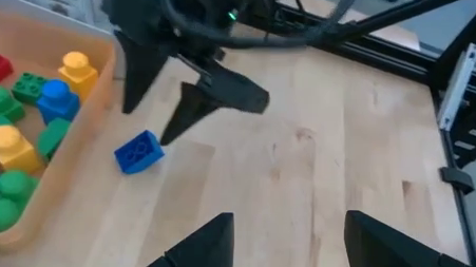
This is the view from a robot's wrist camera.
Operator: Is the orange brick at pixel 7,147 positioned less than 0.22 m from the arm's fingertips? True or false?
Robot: false
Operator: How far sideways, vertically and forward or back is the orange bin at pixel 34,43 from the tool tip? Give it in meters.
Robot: left by 0.284 m, then up by 0.051 m, then forward by 0.344 m
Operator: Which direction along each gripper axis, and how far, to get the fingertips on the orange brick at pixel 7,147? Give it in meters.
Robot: left by 0.247 m, then down by 0.040 m, then forward by 0.210 m
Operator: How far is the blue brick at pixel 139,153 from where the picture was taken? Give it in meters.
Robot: approximately 0.392 m
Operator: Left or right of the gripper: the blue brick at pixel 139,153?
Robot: left
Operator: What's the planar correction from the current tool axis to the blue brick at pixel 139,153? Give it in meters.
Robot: left by 0.144 m, then down by 0.068 m
